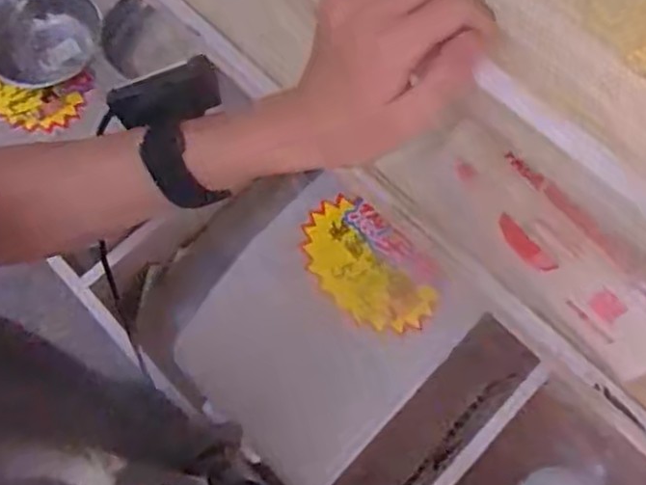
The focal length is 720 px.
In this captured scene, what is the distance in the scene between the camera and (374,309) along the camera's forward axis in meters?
0.72

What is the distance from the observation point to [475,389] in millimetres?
916

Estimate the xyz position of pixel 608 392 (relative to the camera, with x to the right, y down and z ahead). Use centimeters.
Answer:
(22.9, 11.9, 59.5)

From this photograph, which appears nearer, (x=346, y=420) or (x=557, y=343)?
(x=557, y=343)

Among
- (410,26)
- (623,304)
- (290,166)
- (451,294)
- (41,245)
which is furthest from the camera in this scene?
(451,294)

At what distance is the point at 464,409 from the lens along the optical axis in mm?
909

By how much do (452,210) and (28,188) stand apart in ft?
1.16

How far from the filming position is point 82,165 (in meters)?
0.45

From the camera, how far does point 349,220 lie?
740 millimetres

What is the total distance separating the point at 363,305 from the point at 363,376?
0.237 feet

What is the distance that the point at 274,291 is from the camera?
2.437ft

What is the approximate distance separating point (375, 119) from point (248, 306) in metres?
0.39

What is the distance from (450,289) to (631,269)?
0.20m

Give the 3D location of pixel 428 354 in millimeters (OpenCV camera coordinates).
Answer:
(102, 107, 715)

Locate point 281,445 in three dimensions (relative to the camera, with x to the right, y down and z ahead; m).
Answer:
(-0.043, 0.206, 0.760)

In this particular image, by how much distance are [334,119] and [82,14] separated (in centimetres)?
53.8

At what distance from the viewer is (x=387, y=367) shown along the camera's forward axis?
28.77 inches

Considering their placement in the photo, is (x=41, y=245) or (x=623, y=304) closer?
(x=41, y=245)

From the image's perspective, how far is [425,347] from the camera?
0.71 meters

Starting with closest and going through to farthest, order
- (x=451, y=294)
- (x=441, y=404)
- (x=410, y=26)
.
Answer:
(x=410, y=26), (x=451, y=294), (x=441, y=404)

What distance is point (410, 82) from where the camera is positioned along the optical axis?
0.38 metres

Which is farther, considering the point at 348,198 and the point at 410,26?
the point at 348,198

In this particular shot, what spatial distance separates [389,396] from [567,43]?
1.411 ft
